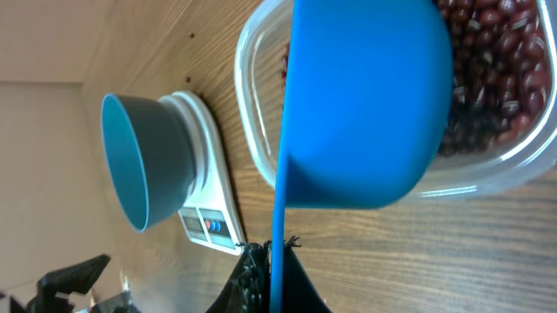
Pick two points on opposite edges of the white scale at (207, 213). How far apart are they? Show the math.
Real size ≈ 21.9 cm
Edge pixels: (178, 91), (217, 250)
Size in pixels = √((217 - 178)² + (250 - 91)²) = 164 px
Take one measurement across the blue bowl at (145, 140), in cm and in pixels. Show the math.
Real size ≈ 13.7 cm
Edge pixels: (134, 97), (166, 217)
Size in pixels = √((166 - 134)² + (217 - 97)²) = 124 px
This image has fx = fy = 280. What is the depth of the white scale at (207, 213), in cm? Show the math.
Distance = focal length × real size / size in pixels = 280 × 21.9 / 164 = 37.4 cm
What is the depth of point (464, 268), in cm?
17.3
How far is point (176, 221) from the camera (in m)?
0.529
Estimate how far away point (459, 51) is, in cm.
12.1
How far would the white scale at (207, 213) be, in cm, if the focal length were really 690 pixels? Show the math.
Distance = focal length × real size / size in pixels = 690 × 21.9 / 164 = 92.1 cm
